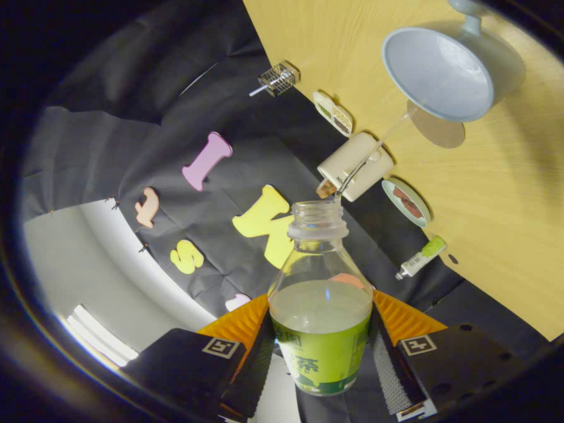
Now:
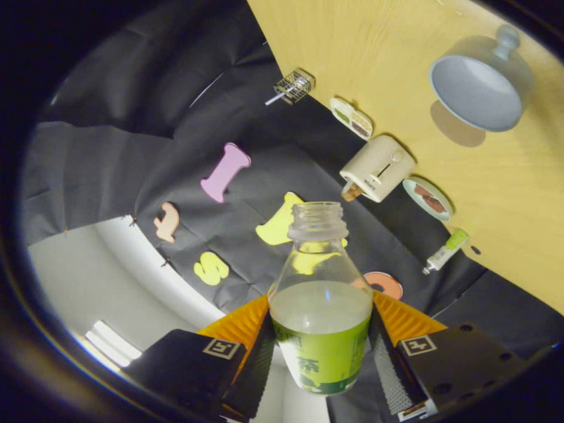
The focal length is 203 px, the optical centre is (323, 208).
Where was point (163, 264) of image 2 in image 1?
[141, 249]
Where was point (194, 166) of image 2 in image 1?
[177, 153]
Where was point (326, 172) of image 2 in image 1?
[305, 167]
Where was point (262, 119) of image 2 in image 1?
[248, 110]
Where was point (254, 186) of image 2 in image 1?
[234, 176]
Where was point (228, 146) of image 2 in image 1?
[212, 135]
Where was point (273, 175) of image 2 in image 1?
[253, 166]
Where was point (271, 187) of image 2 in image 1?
[249, 179]
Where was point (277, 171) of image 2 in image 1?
[257, 163]
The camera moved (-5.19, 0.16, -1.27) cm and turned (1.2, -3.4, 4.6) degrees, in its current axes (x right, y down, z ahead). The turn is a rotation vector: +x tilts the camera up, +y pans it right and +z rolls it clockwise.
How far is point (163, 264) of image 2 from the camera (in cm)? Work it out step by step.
Match in image 1: (141, 249)
Lens distortion: too large to triangulate
Depth ≈ 106.3 cm
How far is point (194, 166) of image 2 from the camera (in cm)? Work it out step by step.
Match in image 1: (177, 153)
Lens distortion: too large to triangulate
Depth ≈ 84.7 cm
